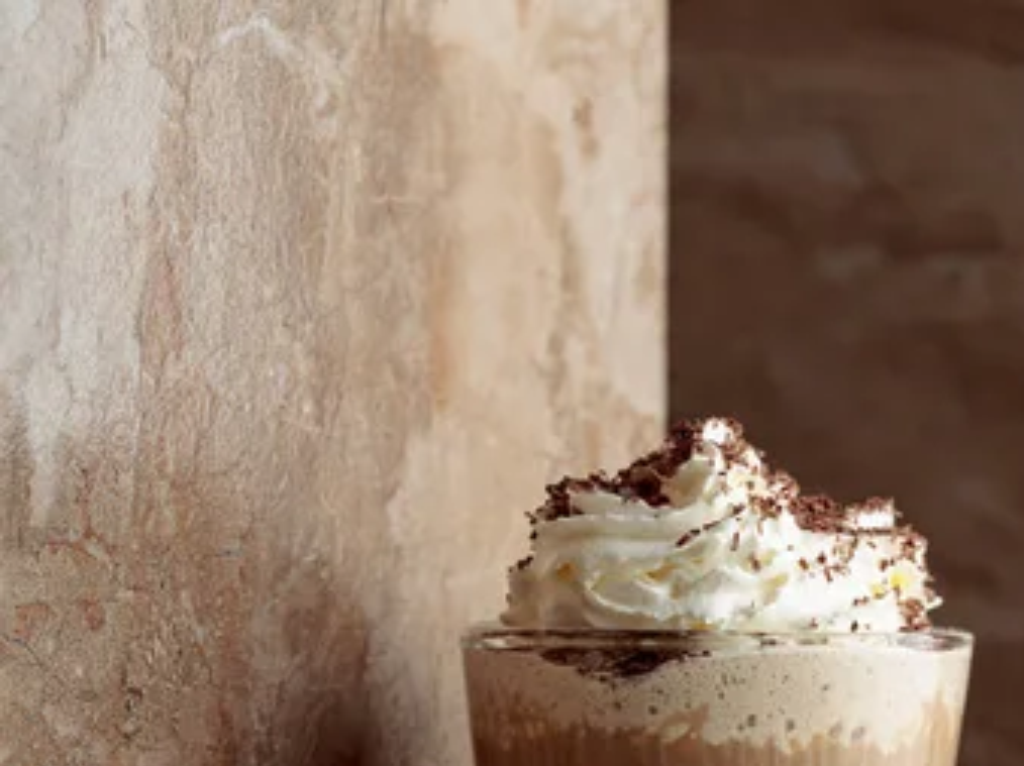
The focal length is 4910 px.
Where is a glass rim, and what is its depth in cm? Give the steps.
Pixel: (716, 637)
Edge pixels: (468, 637), (970, 643)
Size in the image = √((970 - 468)² + (643 - 637)²) = 502 px
Actual size ≈ 7.6 cm
Depth = focal length · actual size / size in the image = 4910 · 7.6 / 502 = 74.3 cm
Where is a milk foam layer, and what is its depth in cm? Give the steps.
Pixel: (722, 691)
Edge pixels: (474, 685), (964, 685)
Size in the image = 964 - 474 = 490 px
Actual size ≈ 7.3 cm
Depth = focal length · actual size / size in the image = 4910 · 7.3 / 490 = 73.1 cm
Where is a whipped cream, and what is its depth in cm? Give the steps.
Pixel: (716, 549)
Edge pixels: (531, 540), (925, 558)
Size in the image = √((925 - 531)² + (558 - 540)²) = 394 px
Actual size ≈ 5.9 cm
Depth = focal length · actual size / size in the image = 4910 · 5.9 / 394 = 73.5 cm
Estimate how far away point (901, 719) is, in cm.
73.5
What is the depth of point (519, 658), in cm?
73.5
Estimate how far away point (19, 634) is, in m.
0.713
